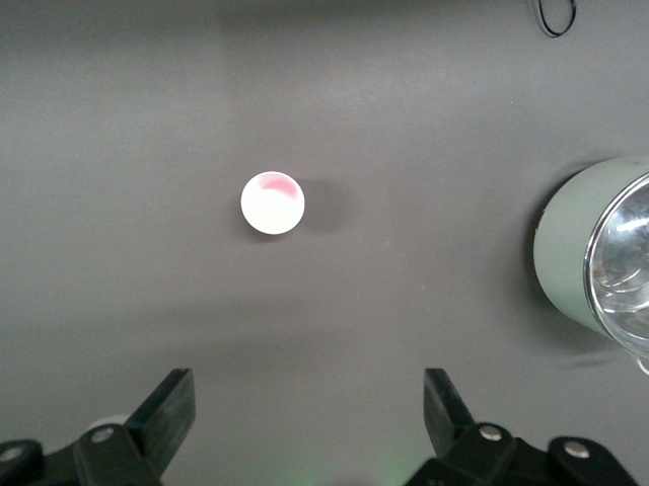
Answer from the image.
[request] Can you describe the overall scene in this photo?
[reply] The camera looks down on a plain grey surface with a small round white object near the middle. A rounded container with a shiny metallic interior is partly visible at the right edge. Two black gripper fingers reach in from the bottom corners.
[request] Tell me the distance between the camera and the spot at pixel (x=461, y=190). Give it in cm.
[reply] 57.1 cm.
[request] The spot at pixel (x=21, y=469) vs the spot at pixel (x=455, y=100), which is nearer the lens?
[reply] The spot at pixel (x=21, y=469), by the look of it.
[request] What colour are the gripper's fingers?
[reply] The gripper's fingers are black.
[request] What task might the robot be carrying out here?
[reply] Possibly picking up a small object
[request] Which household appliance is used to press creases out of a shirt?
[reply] An iron
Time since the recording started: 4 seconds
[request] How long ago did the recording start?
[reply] 4 seconds ago
